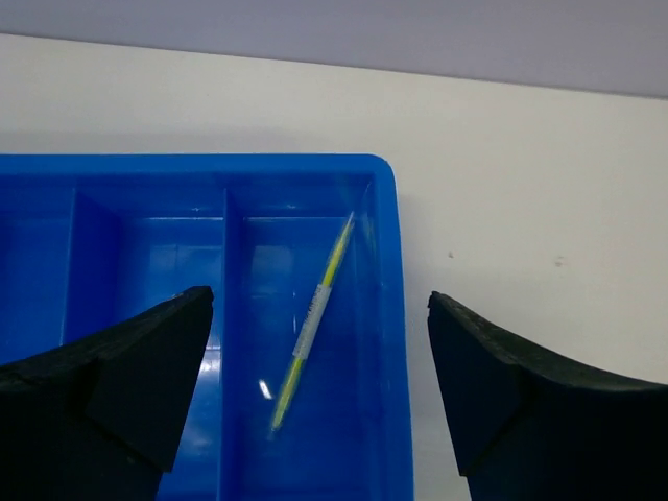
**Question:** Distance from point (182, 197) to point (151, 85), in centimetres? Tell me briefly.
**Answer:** The 3D distance between point (151, 85) and point (182, 197) comes to 12.1 centimetres.

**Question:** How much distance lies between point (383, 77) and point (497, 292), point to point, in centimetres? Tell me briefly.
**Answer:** As the crow flies, point (383, 77) to point (497, 292) is 18.5 centimetres.

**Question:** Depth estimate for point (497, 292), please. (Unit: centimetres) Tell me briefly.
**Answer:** Point (497, 292) is at a depth of 29.0 centimetres.

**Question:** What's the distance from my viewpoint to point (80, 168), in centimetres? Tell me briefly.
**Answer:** In this image, the depth of point (80, 168) is roughly 20.5 centimetres.

